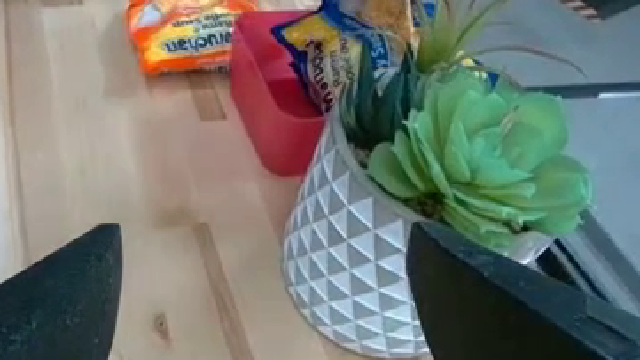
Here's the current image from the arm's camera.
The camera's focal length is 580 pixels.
Please compute the straight-line distance between pixel (0,266) and pixel (46,61).
a: 32.2 cm b: 51.6 cm c: 82.9 cm d: 20.0 cm
-> d
How far from the camera would you say pixel (589,281) is?
a: 43.3 cm b: 66.6 cm
-> a
In the actual world, pixel (48,103) is how far from pixel (525,323)?
a: 42.2 cm b: 91.9 cm c: 436.6 cm d: 200.3 cm
-> a
How far does the camera sit from pixel (525,323)?
a: 2.5 cm b: 8.1 cm c: 4.5 cm d: 1.4 cm
-> b
Which is more close to camera, pixel (48,103) or pixel (484,135)?
a: pixel (48,103) b: pixel (484,135)
-> b
